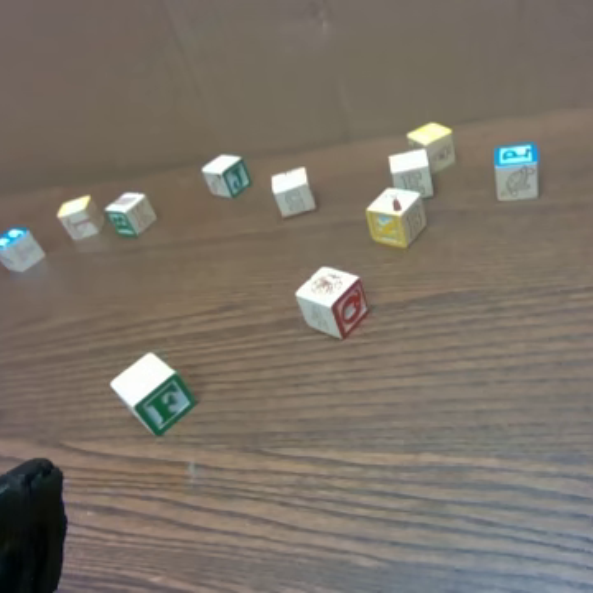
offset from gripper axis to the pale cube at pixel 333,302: left by 1 cm, down by 6 cm
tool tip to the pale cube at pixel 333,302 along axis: 21 cm
